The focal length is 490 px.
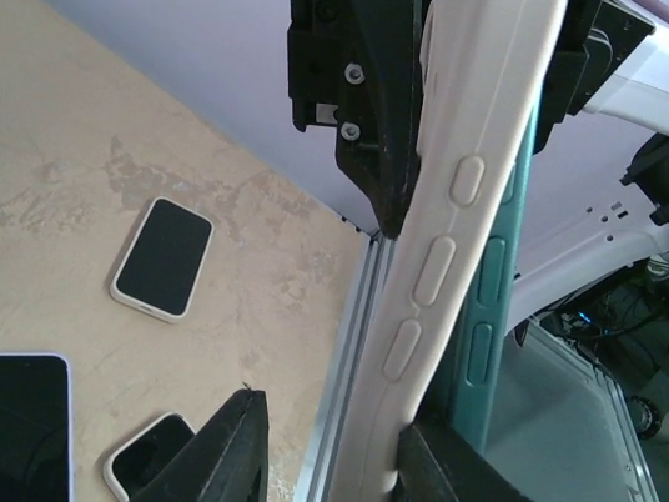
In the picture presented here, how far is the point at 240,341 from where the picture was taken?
0.50 m

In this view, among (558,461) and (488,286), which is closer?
(488,286)

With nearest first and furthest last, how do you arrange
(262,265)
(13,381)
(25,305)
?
(13,381) < (25,305) < (262,265)

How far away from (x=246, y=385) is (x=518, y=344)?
1.815ft

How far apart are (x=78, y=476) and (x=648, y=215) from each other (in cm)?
49.1

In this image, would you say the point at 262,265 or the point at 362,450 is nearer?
the point at 362,450

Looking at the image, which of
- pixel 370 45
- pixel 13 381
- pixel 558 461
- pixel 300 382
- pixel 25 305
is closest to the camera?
pixel 370 45

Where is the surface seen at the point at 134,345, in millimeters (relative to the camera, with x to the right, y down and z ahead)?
(-179, 84, 431)

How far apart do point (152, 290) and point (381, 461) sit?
425 mm

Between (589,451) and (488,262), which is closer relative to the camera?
(488,262)

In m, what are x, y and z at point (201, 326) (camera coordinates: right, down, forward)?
(-0.134, 0.076, 0.488)

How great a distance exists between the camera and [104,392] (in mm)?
390

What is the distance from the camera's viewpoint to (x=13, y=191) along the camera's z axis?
17.70 inches

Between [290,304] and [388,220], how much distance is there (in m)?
0.47

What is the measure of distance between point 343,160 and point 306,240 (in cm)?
50.5

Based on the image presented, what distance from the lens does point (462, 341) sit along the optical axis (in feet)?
0.27

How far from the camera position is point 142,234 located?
0.50 m

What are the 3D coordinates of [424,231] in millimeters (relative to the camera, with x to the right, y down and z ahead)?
(13, -3, 73)

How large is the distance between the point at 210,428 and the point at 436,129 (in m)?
0.06

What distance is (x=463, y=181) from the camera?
2.73 inches

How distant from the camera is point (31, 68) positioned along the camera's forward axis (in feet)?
1.85

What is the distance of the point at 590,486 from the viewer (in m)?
0.72

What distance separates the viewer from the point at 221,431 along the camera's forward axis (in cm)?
7.3
